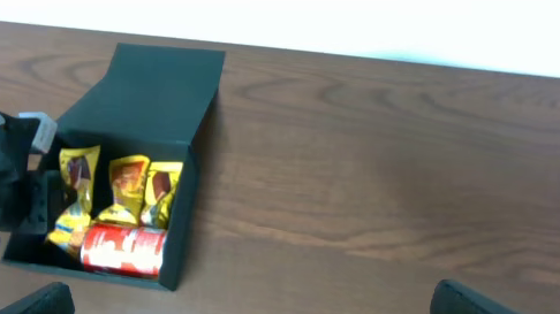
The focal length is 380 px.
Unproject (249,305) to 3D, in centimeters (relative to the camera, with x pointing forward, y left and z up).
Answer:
(47.3, 4.0, -19.2)

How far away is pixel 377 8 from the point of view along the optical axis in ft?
1.957

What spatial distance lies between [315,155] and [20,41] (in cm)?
58.5

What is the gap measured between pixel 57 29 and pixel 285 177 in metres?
0.524

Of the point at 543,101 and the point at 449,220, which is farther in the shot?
the point at 543,101

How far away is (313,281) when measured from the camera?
1.613ft

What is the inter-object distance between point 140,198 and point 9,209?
6.87 inches

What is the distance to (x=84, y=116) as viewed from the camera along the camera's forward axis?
1.701 feet

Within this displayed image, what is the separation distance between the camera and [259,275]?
491mm

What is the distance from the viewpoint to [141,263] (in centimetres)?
42.7

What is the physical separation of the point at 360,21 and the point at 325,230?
0.340 metres

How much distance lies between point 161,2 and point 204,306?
19.67 inches

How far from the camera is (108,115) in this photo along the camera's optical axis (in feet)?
1.722

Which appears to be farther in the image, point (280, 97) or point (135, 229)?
point (280, 97)

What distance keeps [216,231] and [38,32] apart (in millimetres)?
526

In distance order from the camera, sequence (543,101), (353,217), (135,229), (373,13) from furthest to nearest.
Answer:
(543,101) > (373,13) > (353,217) > (135,229)

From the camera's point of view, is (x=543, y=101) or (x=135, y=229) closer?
(x=135, y=229)

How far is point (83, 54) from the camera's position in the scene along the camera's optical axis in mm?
654

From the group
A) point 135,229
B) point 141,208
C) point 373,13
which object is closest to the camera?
point 135,229

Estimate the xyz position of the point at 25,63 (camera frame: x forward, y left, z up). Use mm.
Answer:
(640, 459, 169)

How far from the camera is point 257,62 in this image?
65.9 cm

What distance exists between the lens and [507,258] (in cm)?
52.0

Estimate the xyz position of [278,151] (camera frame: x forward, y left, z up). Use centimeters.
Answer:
(57.9, 0.4, 0.8)
